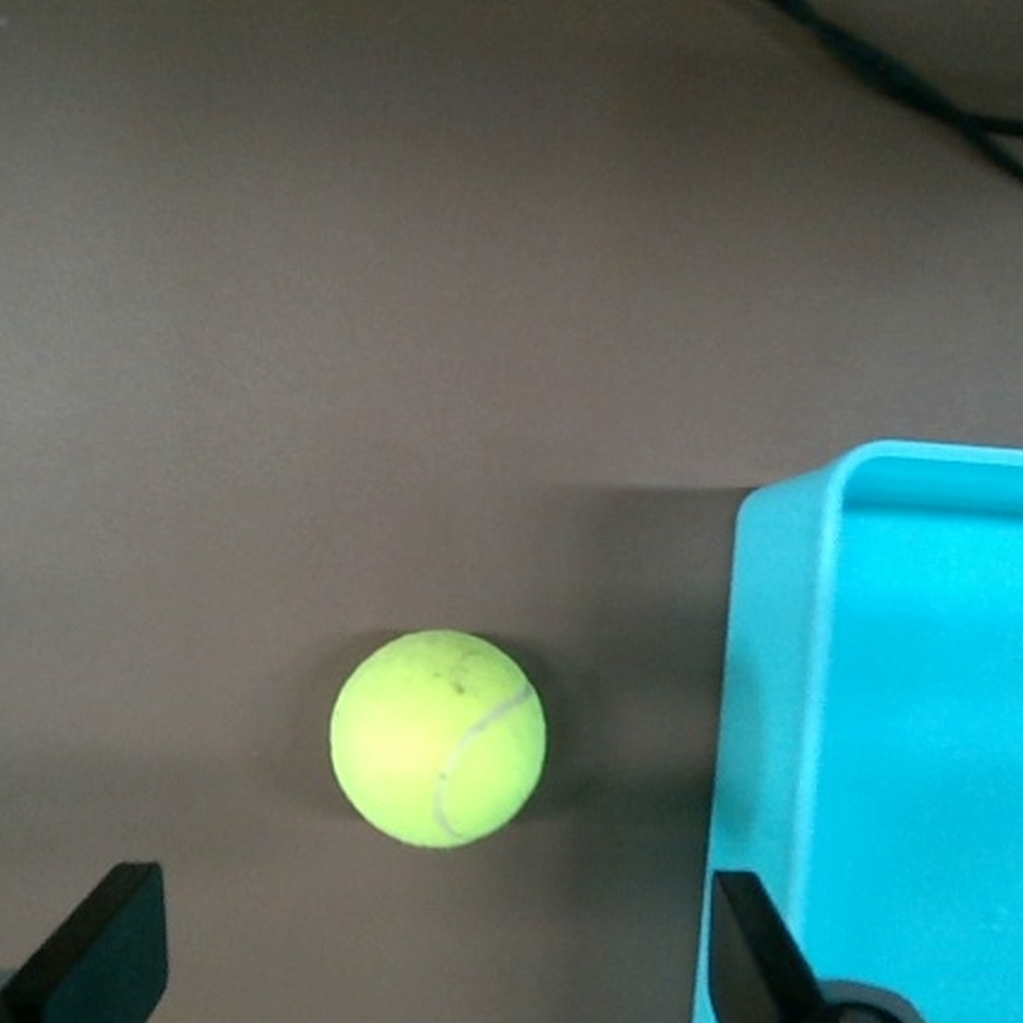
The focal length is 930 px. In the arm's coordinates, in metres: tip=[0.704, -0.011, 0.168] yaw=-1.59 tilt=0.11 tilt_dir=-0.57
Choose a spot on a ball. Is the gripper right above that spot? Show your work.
Ball: pixel (440, 738)
Where the gripper would land: (443, 759)
Offset right in the picture: about 0.000 m
Offset up in the picture: about 0.006 m
Picture right, in the arm's axes = (cos(yaw), sin(yaw)) = (cos(-1.59), sin(-1.59)) = (-0.019, -1.000)
Picture up, in the arm's axes = (-sin(yaw), cos(yaw)) = (1.000, -0.019)
Move = offset right * picture right + offset up * picture up = 0.000 * (-0.019, -1.000) + 0.006 * (1.000, -0.019) = (0.006, 0.000) m
Goal = tip + move = (0.704, -0.011) + (0.006, 0.000) = (0.710, -0.011) m
Length of the move = sqrt(0.006^2 + 0.000^2) = 0.006 m
Lined up (within 0.02 m)? 0.006 < 0.02, so yes
